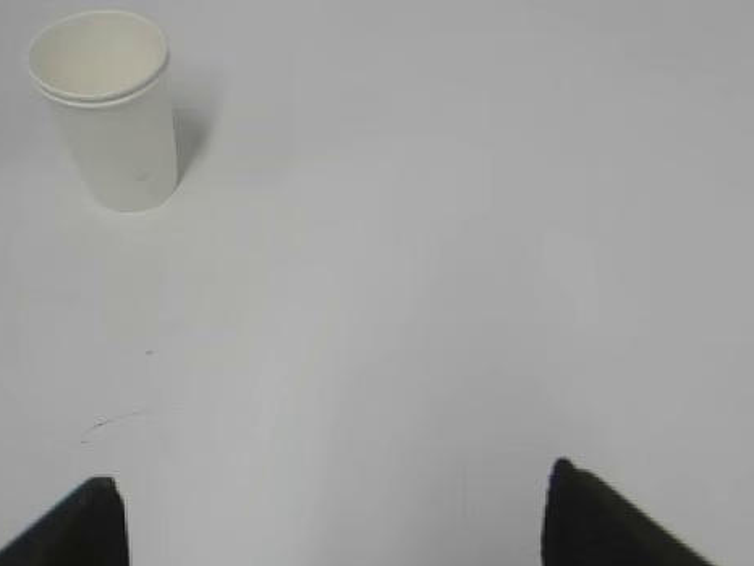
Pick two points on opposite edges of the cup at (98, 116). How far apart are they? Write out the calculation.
True size ≈ 6.2 cm
Endpoints: (62, 135), (167, 83)
Size in the image = √((167 − 62)² + (135 − 83)²) = 117 px
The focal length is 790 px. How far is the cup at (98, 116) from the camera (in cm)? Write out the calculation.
Distance = focal length × true size / size in the image = 790 × 6.2 / 117 = 41.9 cm
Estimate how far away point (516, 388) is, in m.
0.395
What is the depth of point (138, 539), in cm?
35.2
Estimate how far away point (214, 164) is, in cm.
48.3
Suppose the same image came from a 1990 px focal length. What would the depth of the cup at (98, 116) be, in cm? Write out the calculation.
Distance = focal length × true size / size in the image = 1990 × 6.2 / 117 = 105.5 cm
